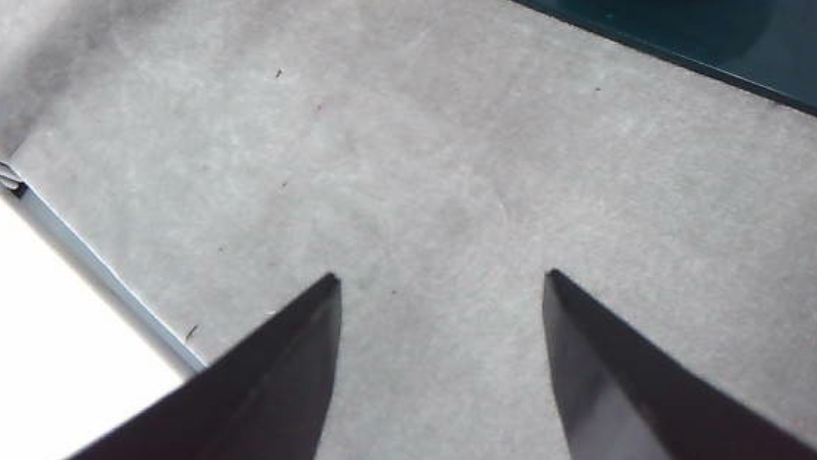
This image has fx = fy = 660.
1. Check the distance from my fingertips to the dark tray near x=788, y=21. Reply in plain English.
The separation between the fingertips and the dark tray near x=788, y=21 measures 10.2 in.
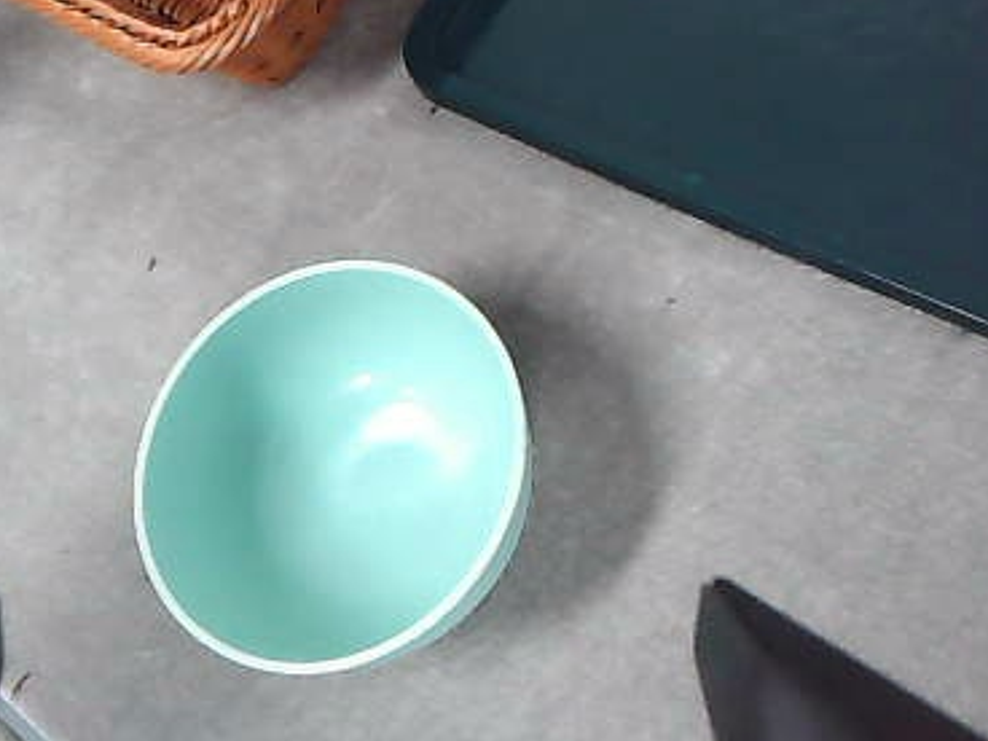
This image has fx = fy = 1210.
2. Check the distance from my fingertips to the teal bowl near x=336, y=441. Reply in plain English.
The separation between the fingertips and the teal bowl near x=336, y=441 measures 10.1 in.
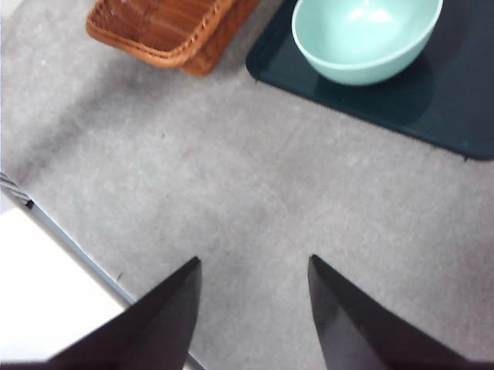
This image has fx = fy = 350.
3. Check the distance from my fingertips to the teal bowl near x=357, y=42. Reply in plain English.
The separation between the fingertips and the teal bowl near x=357, y=42 measures 11.7 in.
